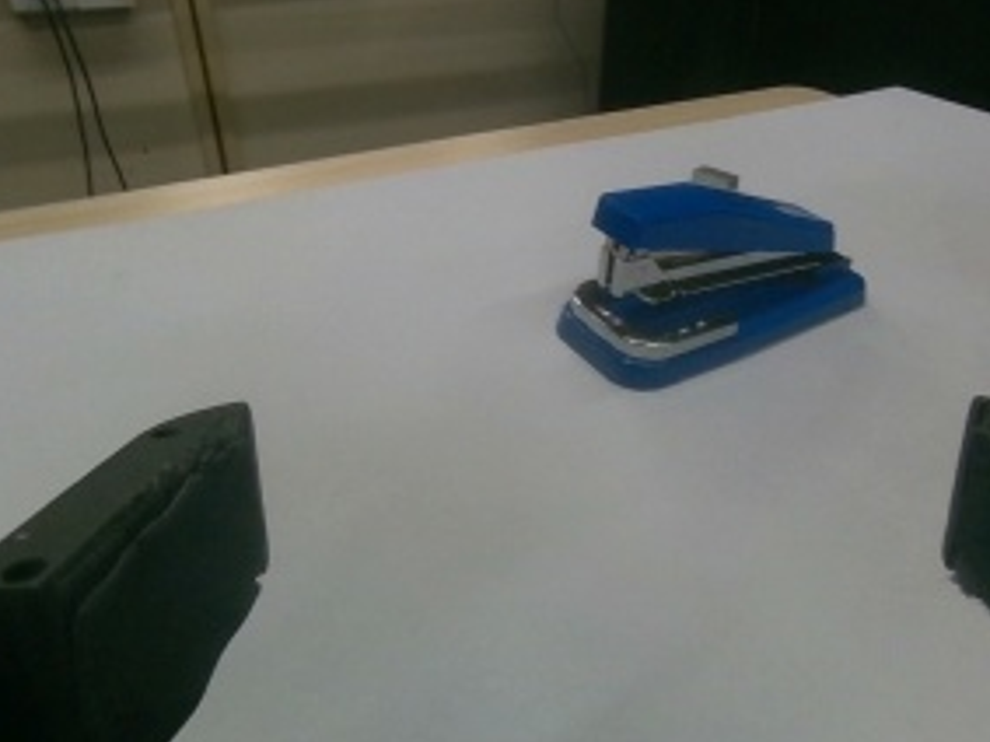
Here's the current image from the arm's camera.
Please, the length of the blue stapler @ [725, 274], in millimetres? 115mm.
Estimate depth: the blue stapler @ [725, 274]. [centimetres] 29.2cm.
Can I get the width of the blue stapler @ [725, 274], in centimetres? 6.8cm.
